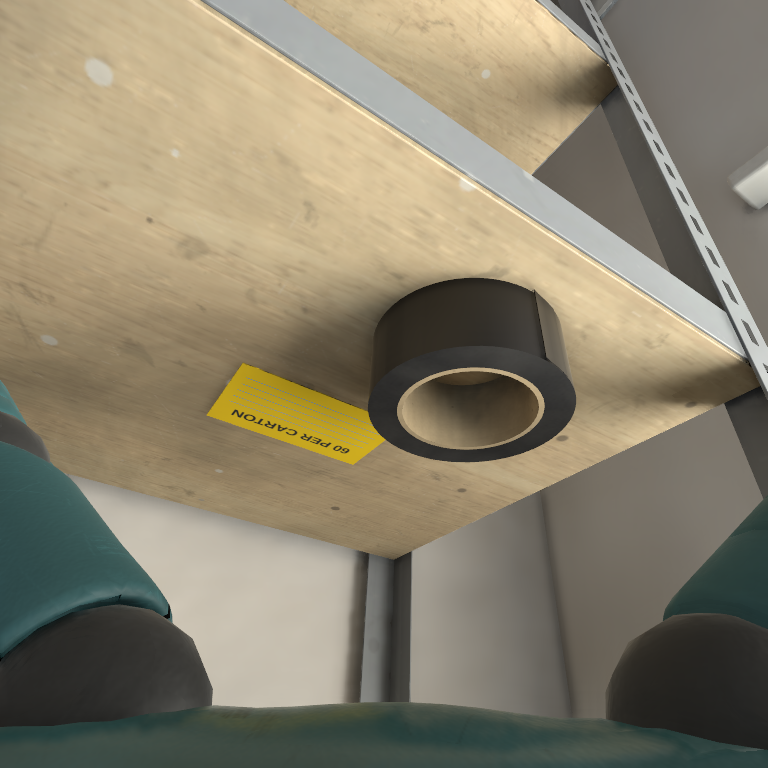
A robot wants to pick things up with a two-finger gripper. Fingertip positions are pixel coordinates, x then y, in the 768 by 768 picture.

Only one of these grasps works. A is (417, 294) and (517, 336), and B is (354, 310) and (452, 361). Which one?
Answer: B

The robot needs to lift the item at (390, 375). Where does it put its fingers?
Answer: [[346, 397], [447, 376]]

